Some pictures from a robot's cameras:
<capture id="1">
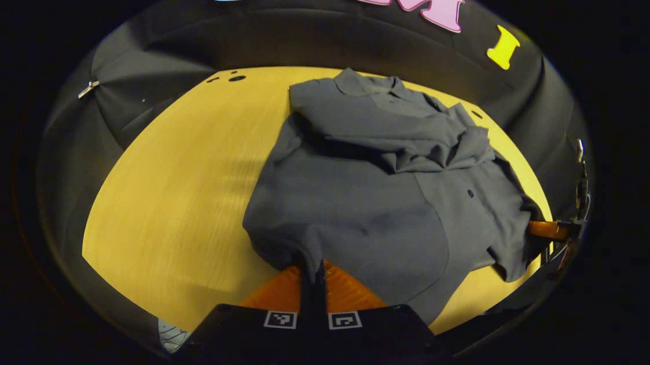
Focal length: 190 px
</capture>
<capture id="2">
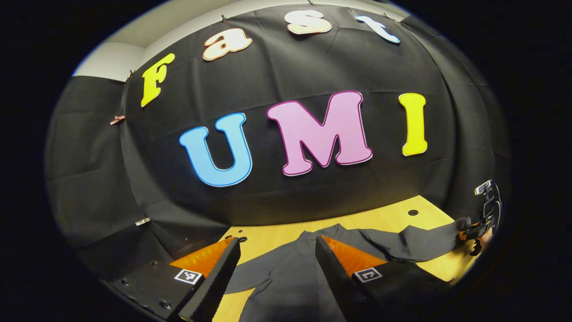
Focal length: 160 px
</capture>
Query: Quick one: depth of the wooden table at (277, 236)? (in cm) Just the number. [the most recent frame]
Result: 64.5
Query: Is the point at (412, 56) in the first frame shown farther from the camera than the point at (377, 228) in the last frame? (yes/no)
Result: no
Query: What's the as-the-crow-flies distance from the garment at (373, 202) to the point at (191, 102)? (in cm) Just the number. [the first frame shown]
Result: 45.1
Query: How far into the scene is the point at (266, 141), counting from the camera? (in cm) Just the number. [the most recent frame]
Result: 57.9
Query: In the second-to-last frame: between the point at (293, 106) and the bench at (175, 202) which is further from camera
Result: point at (293, 106)
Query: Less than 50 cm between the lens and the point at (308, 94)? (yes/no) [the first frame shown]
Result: yes
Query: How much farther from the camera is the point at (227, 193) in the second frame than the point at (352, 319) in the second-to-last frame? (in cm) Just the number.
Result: 59.7
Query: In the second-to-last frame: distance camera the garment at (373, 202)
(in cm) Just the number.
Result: 19.2
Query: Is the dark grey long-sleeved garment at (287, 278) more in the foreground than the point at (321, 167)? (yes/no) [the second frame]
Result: yes
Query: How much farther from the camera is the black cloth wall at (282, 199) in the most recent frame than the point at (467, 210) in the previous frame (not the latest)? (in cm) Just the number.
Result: 46.1
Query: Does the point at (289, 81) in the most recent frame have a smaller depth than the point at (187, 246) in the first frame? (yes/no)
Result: no
